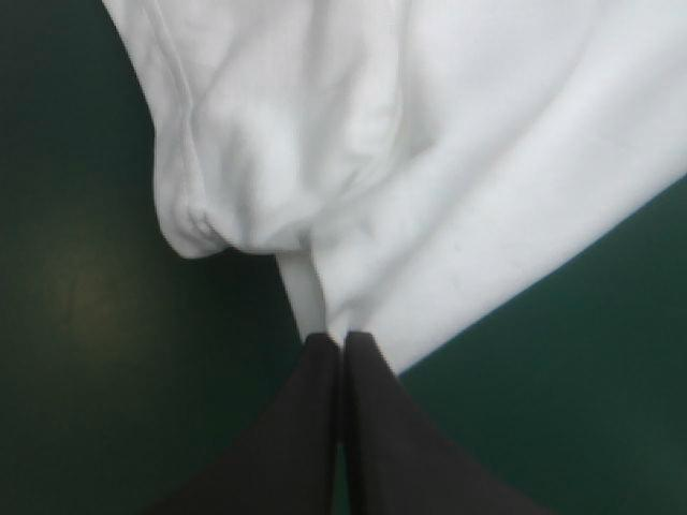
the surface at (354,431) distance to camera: 8.7 centimeters.
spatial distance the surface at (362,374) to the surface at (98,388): 16.2 centimeters.
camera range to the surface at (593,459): 24.3 centimeters.
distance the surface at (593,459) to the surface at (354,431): 20.4 centimeters.
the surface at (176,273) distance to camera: 21.2 centimeters.
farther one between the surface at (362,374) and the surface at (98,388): The surface at (98,388).
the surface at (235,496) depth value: 6.1 centimeters.
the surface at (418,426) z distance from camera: 8.0 centimeters.
